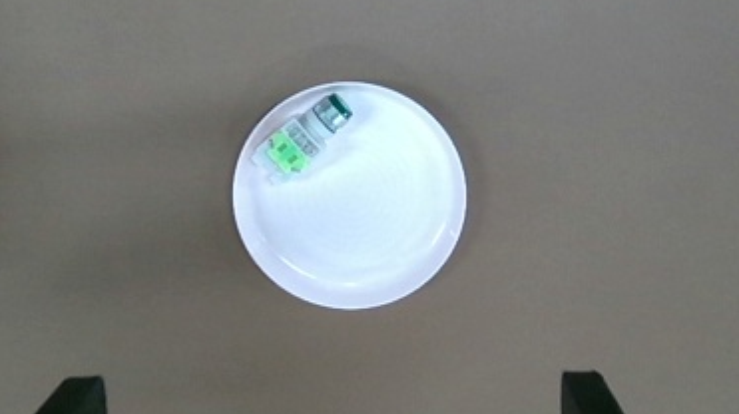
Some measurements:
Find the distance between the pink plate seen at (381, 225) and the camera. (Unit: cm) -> about 62.7 centimetres
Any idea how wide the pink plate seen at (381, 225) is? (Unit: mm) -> about 186 millimetres
